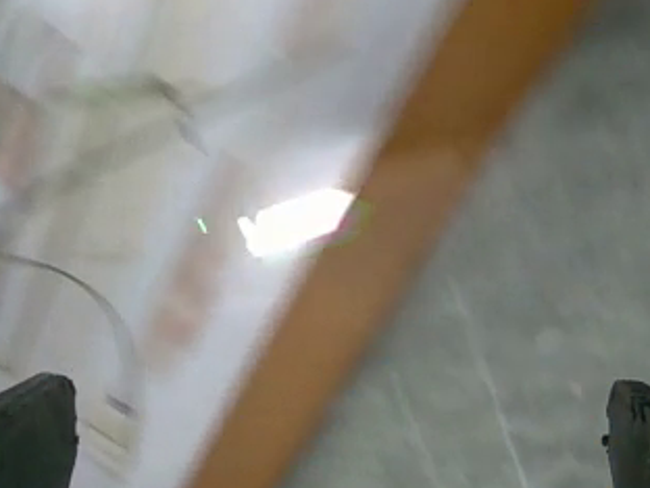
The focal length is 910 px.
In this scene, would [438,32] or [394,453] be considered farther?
[394,453]

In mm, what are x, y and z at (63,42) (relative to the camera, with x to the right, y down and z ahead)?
(-58, -45, 207)

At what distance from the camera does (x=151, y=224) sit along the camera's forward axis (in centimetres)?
22.0

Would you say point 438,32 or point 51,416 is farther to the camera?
point 438,32

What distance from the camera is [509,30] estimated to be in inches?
6.69

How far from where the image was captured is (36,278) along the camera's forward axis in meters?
0.239

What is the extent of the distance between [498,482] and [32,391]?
0.130 meters

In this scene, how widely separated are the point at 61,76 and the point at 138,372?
0.255ft

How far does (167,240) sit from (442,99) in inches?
3.08

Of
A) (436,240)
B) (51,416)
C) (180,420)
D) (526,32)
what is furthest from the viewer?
(180,420)

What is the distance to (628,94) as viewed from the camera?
16.8 cm

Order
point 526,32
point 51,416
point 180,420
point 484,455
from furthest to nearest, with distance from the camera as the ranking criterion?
1. point 180,420
2. point 484,455
3. point 526,32
4. point 51,416

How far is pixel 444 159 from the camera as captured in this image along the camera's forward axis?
18.6 cm

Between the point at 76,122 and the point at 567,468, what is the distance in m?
0.142

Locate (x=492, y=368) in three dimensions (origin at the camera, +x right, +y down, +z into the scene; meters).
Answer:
(0.039, 0.029, 0.207)

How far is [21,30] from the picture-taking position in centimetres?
21.0

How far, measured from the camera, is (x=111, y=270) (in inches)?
9.02

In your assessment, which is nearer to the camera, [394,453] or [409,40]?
[409,40]

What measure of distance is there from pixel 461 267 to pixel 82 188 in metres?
0.094

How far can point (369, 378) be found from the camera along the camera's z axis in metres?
0.222

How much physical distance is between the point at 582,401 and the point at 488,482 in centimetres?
3.6

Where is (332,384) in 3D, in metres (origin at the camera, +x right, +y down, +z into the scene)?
(0.002, 0.035, 0.226)

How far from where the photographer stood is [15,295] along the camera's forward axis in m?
0.244
